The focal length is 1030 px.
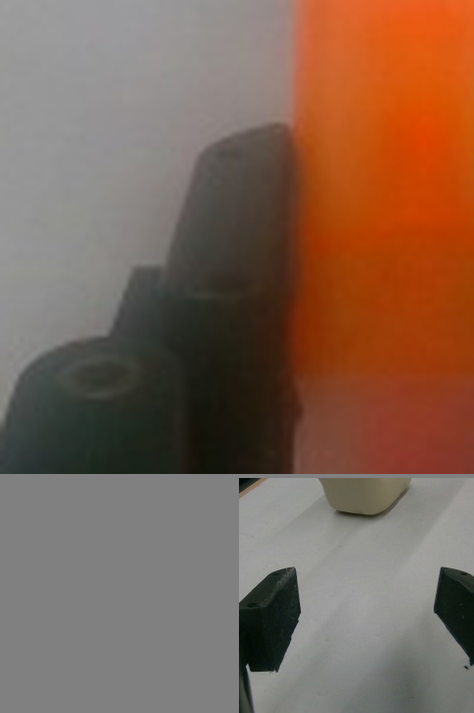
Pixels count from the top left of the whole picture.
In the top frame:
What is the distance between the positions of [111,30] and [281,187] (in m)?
0.058

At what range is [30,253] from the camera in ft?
0.441

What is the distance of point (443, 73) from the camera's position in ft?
0.330

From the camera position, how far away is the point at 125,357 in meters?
0.075

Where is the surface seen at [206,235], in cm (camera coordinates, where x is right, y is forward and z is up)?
(-0.2, 8.6, 0.0)

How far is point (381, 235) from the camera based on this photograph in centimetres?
9.7

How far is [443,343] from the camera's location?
0.095 metres

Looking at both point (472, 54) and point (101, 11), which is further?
point (101, 11)

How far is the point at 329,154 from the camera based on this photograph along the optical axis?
0.101 meters

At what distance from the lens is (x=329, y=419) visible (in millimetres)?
95

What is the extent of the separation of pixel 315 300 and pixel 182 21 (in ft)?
0.197

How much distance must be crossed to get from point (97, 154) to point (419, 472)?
0.065 meters

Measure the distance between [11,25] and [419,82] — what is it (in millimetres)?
66

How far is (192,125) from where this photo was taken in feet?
0.454

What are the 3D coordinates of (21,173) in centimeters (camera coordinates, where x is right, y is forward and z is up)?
(-2.8, 13.8, 0.9)

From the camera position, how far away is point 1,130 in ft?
0.457

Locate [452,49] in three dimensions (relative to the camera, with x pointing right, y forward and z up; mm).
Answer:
(22, 102, 19)

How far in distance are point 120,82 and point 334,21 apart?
4.3 cm

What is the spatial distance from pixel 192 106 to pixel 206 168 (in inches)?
1.68
